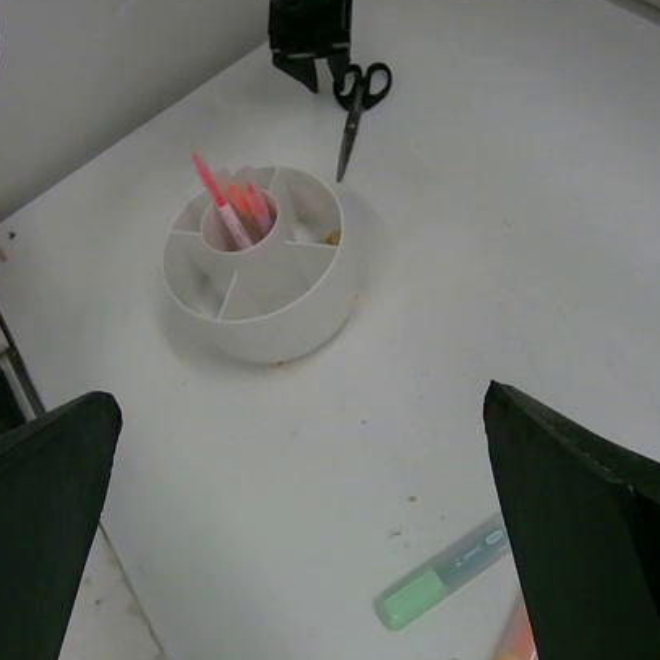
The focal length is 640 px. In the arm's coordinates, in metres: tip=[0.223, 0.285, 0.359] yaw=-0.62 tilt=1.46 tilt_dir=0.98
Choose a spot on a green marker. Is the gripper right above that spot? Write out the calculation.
Green marker: at (450, 574)
Going straight down, the gripper lands at: (428, 620)
Gap right in the picture ≈ 0.017 m
Gap up in the picture ≈ 0.026 m
Picture right, in the arm's axes = (cos(yaw), sin(yaw)) = (cos(-0.62), sin(-0.62)) = (0.814, -0.581)
Picture up, in the arm's axes = (-sin(yaw), cos(yaw)) = (0.581, 0.814)
Move = gap right * picture right + gap up * picture up = 0.017 * (0.814, -0.581) + 0.026 * (0.581, 0.814) = (0.029, 0.011) m
Goal = tip + move = (0.223, 0.285) + (0.029, 0.011) = (0.252, 0.296) m
Distance to move = sqrt(0.029^2 + 0.011^2) = 0.031 m
Lined up (within 0.02 m)? 0.031 >= 0.02, so no
